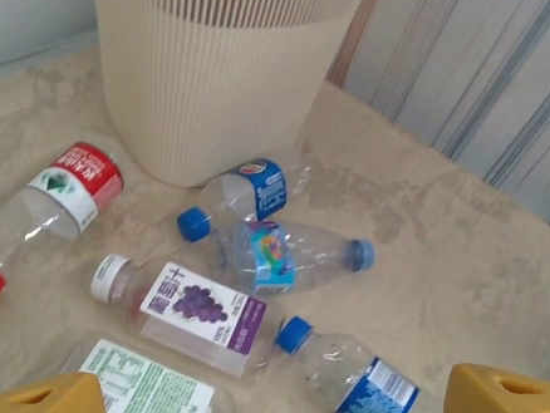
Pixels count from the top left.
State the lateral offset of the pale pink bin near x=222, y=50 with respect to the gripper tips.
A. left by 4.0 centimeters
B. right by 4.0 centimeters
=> A
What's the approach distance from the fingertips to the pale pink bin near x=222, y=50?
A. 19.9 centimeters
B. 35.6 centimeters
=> B
